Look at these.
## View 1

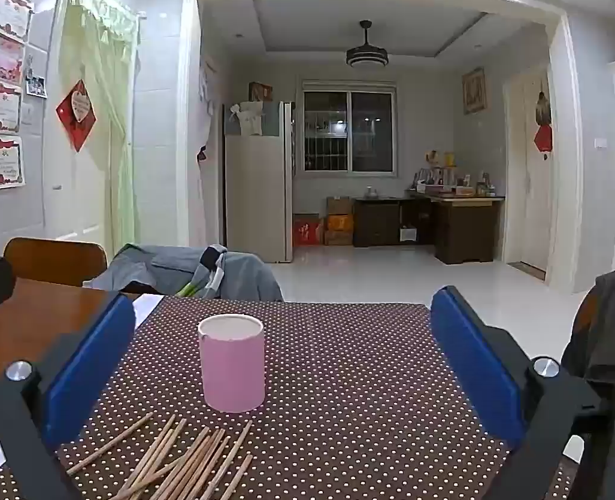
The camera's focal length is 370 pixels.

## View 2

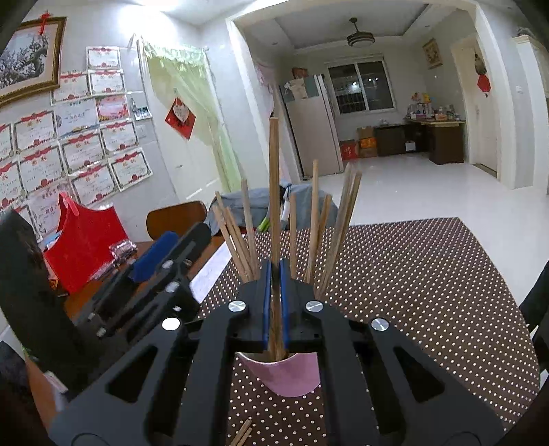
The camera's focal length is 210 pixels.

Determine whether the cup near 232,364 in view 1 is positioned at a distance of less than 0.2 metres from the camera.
No.
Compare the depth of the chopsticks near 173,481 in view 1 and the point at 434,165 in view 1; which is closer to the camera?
The chopsticks near 173,481 in view 1.
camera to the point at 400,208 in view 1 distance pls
Its depth is about 4.65 metres.
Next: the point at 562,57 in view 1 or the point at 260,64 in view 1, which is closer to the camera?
I'd say the point at 562,57 in view 1.
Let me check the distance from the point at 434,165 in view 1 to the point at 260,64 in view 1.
It's about 2.76 metres.
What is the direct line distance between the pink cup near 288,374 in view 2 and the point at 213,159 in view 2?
About 2.10 metres.
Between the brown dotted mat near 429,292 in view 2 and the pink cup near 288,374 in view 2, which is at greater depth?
The brown dotted mat is deeper.
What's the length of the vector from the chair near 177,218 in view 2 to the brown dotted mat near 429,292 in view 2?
About 0.95 metres apart.
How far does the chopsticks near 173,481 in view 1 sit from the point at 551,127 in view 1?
About 3.78 metres, straight-line.
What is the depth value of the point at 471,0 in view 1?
Roughly 2.18 metres.
